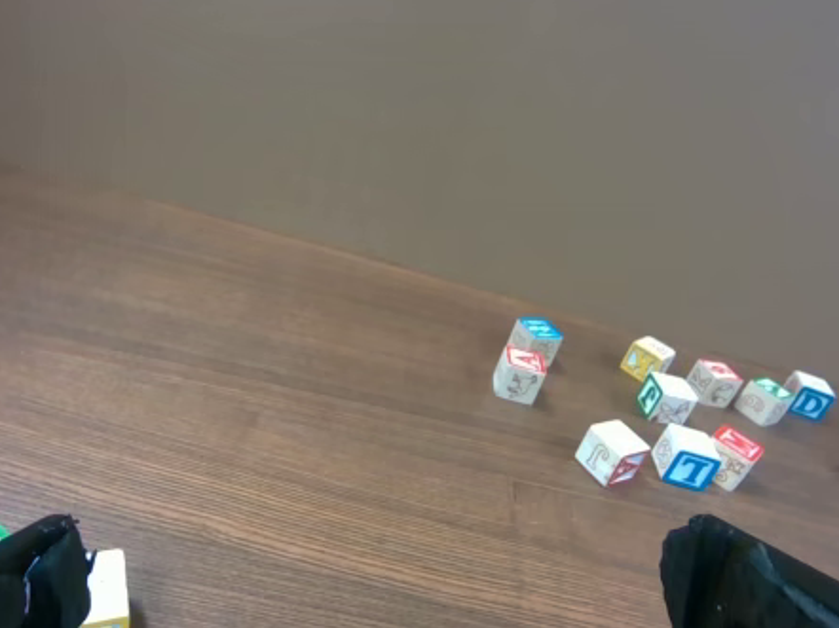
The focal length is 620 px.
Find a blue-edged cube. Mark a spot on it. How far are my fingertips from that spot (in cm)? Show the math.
Where the fingertips would meet: at (380, 547), depth: about 9.5 cm
Blue-edged cube: at (686, 460), depth: about 41.4 cm
Ahead = object depth - fingertip depth = 41.4 - 9.5 = 31.9 cm
Right of the fingertips: about 20.3 cm
Down from the fingertips: about 5.4 cm
Total distance = sqrt(ahead^2 + right^2 + down^2) = sqrt(31.9^2 + 20.3^2 + 5.4^2) = 38.2 cm
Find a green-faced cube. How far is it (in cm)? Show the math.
Pixel: (665, 393)
Edge pixels: (656, 420), (677, 378)
Span in the image = sqrt((677 - 656)^2 + (420 - 378)^2) = 47 px
True span: about 3.8 cm
Distance from the camera = focal length * true span / span in the image = 620 * 3.8 / 47 = 50.1 cm
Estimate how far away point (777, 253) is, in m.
0.58
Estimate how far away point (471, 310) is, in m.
0.58
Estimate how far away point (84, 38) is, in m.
0.55
